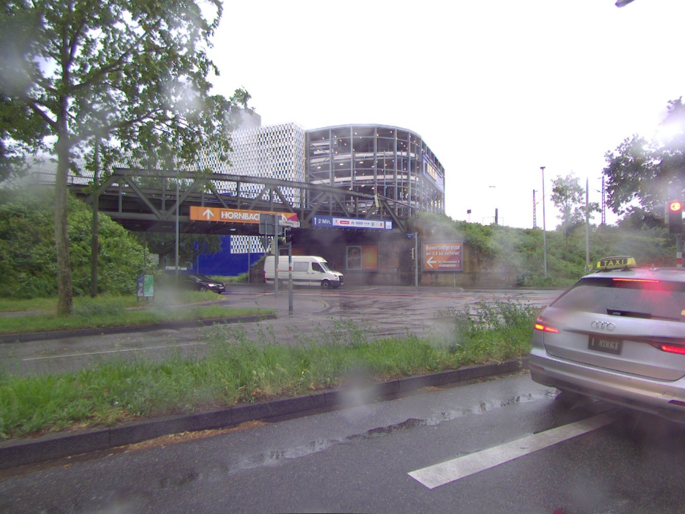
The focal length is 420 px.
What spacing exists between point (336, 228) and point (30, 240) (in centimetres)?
2669

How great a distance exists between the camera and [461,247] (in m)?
40.5

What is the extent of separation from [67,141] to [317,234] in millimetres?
36281

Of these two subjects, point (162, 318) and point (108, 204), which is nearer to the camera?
point (162, 318)

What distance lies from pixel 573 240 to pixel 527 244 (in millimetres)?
10641

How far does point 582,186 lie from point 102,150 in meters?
41.2

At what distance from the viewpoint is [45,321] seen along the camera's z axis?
393 inches

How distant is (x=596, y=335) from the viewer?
3811mm

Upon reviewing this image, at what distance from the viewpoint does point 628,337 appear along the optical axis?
3.75 meters

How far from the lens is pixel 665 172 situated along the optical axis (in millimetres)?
50913

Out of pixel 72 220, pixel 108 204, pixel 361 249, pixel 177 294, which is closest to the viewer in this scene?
pixel 177 294

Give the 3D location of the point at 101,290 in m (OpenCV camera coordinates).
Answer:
(-11.84, 1.56, 20.21)

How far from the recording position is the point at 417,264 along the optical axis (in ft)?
138

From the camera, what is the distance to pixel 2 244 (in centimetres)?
2091

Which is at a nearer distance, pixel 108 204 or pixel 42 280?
pixel 42 280

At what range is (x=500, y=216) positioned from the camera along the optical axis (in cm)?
4938

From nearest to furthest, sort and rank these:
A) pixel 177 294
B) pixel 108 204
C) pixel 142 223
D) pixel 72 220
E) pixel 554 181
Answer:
pixel 177 294 < pixel 72 220 < pixel 108 204 < pixel 142 223 < pixel 554 181

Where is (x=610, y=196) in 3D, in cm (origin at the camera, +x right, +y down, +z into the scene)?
(3642, -787, 5910)

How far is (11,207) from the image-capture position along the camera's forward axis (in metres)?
23.2

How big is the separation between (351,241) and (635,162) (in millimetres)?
39506

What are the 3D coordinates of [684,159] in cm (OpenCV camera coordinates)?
(3935, -1075, 5048)

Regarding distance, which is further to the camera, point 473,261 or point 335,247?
point 335,247

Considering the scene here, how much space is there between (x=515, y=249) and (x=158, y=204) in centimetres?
3196
